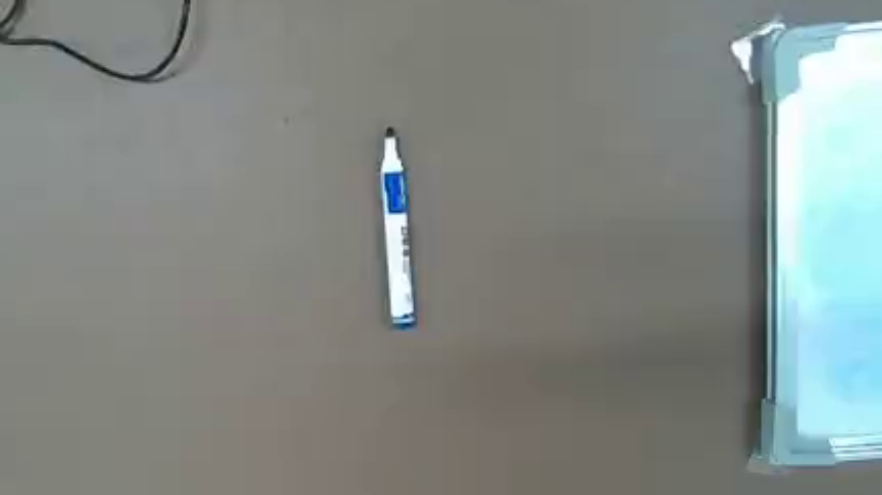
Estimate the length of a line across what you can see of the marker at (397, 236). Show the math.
Real size: about 13.5 cm
Endpoints: (391, 129), (403, 327)
Apparent size = sqrt((403 - 391)^2 + (327 - 129)^2) = 198 px
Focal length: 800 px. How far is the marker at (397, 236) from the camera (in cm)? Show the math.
Distance = focal length * real size / apparent size = 800 * 13.5 / 198 = 54.5 cm
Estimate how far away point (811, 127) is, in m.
0.520
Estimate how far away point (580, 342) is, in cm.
55.9
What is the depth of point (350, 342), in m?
0.566
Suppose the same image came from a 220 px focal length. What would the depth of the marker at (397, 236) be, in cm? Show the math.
Distance = focal length * real size / apparent size = 220 * 13.5 / 198 = 15.0 cm
